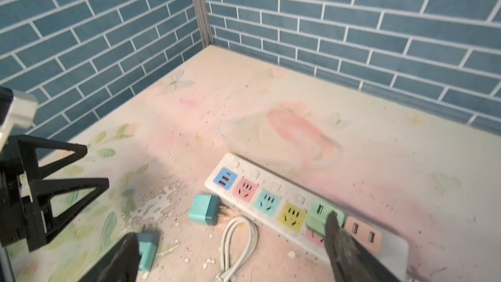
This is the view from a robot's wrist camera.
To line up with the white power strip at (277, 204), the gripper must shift right.
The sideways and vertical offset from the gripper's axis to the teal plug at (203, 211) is 46 mm left and 217 mm down.
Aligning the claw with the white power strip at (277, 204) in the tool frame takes 77 mm right and 199 mm down.
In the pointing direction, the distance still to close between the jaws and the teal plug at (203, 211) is 202 mm.
